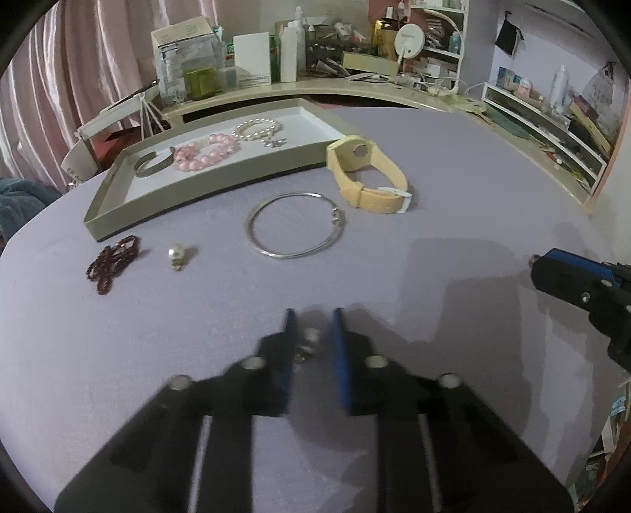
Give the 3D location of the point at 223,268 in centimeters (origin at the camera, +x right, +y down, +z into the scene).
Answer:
(-6.0, 0.7, 15.2)

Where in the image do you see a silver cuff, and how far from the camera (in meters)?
(153, 168), 0.240 meters

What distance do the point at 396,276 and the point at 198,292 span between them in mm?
127

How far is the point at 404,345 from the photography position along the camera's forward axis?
119mm

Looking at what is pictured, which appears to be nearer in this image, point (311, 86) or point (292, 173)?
point (292, 173)

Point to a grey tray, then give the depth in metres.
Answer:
(205, 186), 0.192 metres

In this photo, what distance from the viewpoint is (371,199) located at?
17.7 centimetres

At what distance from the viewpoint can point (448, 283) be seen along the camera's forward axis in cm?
14.4

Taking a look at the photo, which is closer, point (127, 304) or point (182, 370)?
point (182, 370)

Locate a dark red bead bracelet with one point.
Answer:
(112,263)

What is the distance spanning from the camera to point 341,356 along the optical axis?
86 millimetres

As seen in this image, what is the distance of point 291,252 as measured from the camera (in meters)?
0.16

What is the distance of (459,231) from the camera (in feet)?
0.58

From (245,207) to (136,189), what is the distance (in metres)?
0.17

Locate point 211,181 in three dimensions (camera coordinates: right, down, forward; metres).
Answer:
(-0.090, -0.067, 0.191)

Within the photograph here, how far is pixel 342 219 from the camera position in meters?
0.18

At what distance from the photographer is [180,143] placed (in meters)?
0.29

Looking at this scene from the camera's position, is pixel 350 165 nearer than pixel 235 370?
No

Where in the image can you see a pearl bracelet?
(256, 130)

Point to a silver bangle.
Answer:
(296, 225)

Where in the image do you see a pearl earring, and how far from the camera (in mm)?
[308,342], 118 mm

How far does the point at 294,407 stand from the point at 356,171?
0.682 ft

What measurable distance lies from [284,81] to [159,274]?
0.75m
